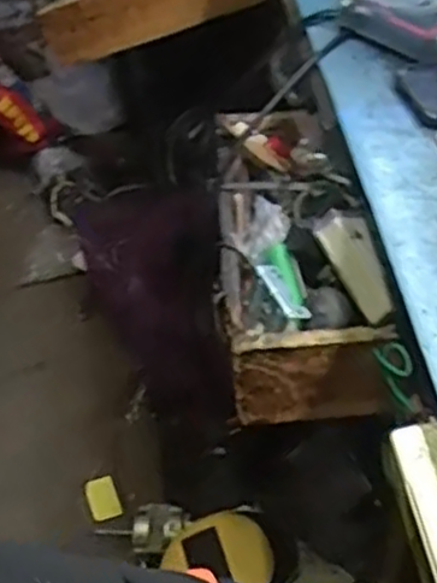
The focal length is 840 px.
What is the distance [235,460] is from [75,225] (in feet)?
2.217

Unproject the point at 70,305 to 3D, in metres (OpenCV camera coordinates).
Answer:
(-0.295, 0.028, 1.701)

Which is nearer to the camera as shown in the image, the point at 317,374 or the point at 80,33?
the point at 317,374

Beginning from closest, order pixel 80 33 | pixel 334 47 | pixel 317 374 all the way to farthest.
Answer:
pixel 317 374
pixel 334 47
pixel 80 33

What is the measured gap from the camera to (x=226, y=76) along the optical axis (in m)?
1.649

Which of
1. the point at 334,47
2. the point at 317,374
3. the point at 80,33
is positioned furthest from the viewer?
the point at 80,33

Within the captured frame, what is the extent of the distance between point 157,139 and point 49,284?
37.8 cm

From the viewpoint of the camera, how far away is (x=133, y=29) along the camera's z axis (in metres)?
1.225

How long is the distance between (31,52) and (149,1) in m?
0.678

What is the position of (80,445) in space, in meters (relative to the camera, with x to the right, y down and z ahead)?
(-0.243, 0.271, 1.496)

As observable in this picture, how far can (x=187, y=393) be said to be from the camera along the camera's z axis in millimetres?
1261

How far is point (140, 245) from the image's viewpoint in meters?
1.487

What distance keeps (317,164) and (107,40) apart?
1.983 feet

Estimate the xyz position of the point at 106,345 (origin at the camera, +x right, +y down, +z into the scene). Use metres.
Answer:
(-0.213, 0.103, 1.622)

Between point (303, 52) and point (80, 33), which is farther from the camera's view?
point (80, 33)

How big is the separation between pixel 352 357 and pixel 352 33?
1.034 feet

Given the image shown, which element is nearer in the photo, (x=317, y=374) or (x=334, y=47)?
(x=317, y=374)

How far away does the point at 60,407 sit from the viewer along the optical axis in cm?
155.1

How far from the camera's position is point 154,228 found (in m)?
1.458

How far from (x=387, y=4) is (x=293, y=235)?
8.39 inches

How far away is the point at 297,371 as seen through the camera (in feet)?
2.111

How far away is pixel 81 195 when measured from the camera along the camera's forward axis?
5.605 ft

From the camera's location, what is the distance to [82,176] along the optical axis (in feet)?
6.019
